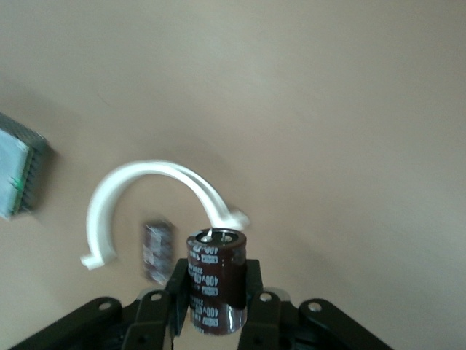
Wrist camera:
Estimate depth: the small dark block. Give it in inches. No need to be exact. Roughly 12 in from the viewpoint.
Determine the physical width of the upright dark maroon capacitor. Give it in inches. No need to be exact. Close to 1 in.
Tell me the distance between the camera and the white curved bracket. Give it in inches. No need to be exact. Around 13 in.
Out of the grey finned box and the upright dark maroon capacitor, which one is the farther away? The grey finned box is further.
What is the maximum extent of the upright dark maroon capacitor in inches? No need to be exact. Around 2 in, longest side.
